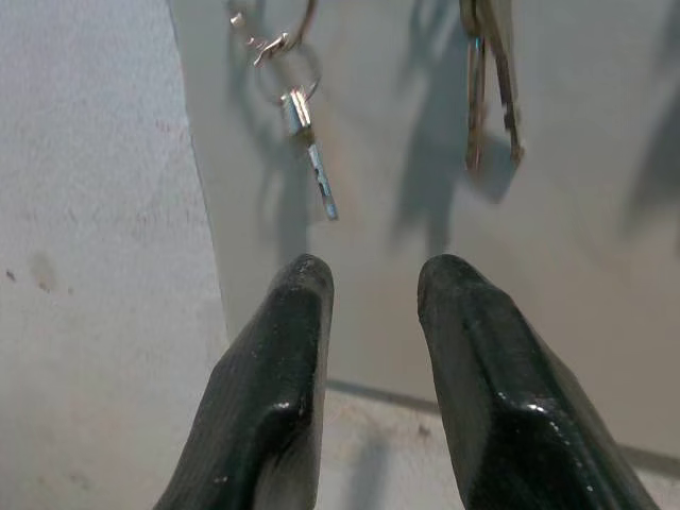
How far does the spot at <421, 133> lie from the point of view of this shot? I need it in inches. 5.3
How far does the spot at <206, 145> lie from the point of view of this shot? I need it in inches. 7.0
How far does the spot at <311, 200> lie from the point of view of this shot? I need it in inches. 6.4
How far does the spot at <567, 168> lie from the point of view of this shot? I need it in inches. 4.7
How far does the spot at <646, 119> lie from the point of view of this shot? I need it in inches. 4.3
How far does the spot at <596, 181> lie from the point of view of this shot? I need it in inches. 4.6
